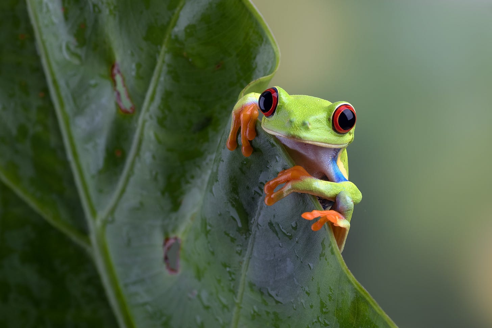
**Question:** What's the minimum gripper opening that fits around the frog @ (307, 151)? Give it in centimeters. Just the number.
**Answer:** 2.2

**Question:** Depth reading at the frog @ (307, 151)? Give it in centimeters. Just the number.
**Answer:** 12.5

